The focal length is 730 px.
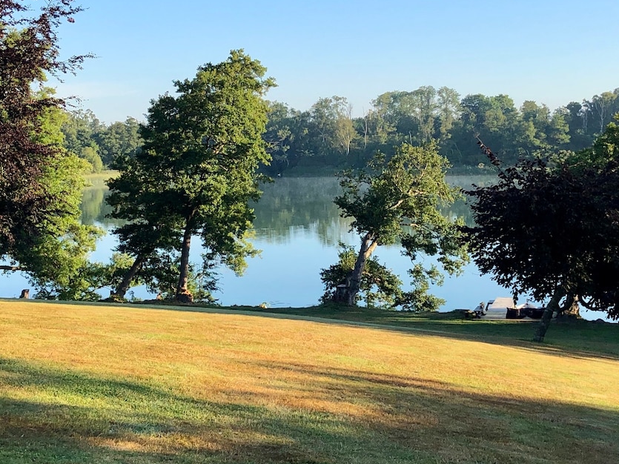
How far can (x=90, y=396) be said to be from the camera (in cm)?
905

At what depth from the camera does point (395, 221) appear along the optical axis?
38.7 metres

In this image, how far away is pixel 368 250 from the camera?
4004 centimetres

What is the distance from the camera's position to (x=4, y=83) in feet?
79.2

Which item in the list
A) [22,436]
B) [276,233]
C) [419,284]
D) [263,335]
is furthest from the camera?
[276,233]

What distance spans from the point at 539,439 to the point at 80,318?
10.9 meters

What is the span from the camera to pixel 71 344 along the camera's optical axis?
12479mm

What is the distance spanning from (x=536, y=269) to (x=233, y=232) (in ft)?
58.7

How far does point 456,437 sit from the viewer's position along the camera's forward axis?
8958mm

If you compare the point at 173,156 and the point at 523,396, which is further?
the point at 173,156

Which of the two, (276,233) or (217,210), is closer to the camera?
(217,210)

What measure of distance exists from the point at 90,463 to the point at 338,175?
35340 millimetres

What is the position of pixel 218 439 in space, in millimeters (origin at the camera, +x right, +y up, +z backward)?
(-975, -2217, -7958)

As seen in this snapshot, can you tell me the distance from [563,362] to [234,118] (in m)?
23.9

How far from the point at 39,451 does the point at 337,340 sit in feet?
31.5

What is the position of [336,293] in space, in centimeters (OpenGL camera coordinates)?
(144, -330, -3915)

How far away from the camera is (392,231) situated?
3887cm

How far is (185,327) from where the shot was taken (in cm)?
1616

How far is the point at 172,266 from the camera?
133ft

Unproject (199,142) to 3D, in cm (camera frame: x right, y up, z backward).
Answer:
(-556, 451, -3664)

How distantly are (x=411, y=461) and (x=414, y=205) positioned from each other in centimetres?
3179

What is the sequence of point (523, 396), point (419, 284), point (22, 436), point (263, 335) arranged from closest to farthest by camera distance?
point (22, 436) < point (523, 396) < point (263, 335) < point (419, 284)

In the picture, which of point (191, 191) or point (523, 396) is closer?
point (523, 396)
